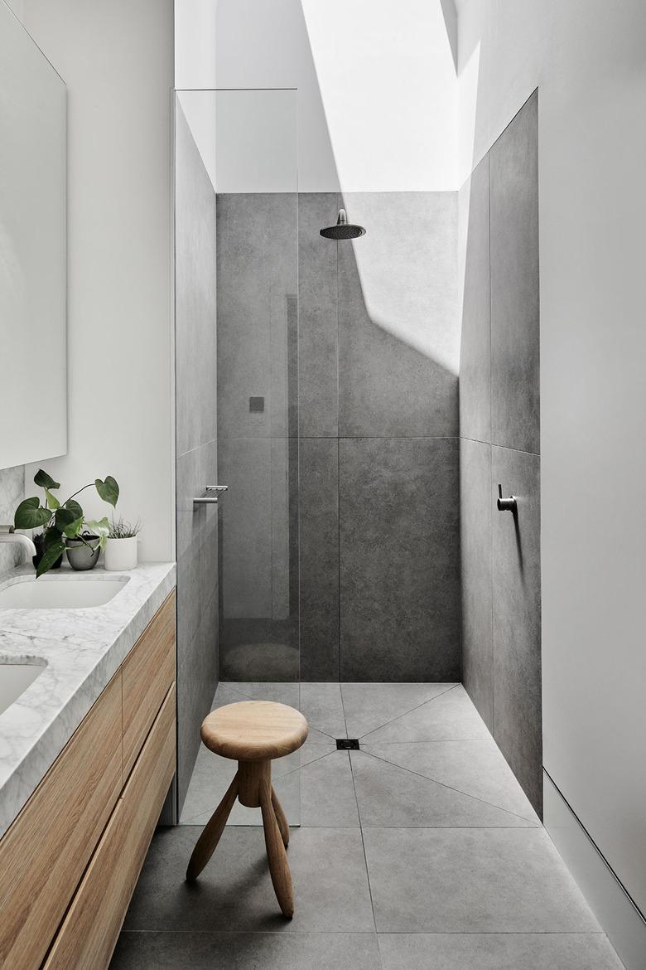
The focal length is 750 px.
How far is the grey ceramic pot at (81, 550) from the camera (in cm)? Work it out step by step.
Edge pixels: (85, 535), (85, 571)
Physical size ≈ 10.4 cm
Size in the image = 571 − 535 = 36 px
Depth = focal length × physical size ÷ size in the image = 750 × 10.4 ÷ 36 = 216.7 cm
